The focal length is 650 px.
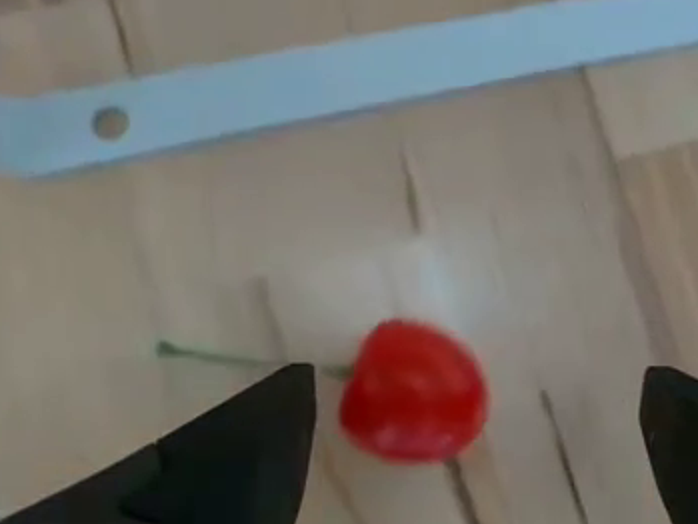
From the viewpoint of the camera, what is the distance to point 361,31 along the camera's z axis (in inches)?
5.44

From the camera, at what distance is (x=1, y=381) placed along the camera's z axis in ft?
0.400

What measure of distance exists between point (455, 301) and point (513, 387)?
0.021m

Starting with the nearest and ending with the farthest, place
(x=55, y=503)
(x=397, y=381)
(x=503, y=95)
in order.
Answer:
(x=55, y=503) → (x=397, y=381) → (x=503, y=95)

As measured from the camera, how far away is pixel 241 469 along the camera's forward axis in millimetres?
75

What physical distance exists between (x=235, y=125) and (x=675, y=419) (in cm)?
9.5

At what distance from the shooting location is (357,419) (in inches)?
4.62

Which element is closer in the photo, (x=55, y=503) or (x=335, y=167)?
(x=55, y=503)

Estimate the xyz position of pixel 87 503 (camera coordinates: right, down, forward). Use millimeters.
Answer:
(-24, 23, 63)

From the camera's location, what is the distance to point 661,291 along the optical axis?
131 millimetres

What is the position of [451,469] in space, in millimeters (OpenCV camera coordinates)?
(20, 40, 122)

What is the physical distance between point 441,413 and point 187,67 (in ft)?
0.277

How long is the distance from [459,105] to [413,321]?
4.7cm

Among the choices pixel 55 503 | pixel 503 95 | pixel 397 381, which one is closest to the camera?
pixel 55 503

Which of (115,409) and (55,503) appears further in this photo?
(115,409)

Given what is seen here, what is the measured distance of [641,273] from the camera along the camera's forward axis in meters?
0.131

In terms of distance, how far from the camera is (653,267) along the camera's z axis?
13.2 cm

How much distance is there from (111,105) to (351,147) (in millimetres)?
47

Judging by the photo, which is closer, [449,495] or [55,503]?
[55,503]

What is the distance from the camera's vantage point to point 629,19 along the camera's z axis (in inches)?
5.55

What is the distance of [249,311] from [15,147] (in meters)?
0.052

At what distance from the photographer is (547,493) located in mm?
122

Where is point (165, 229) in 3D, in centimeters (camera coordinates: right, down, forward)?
(-3.5, -0.6, 12.8)
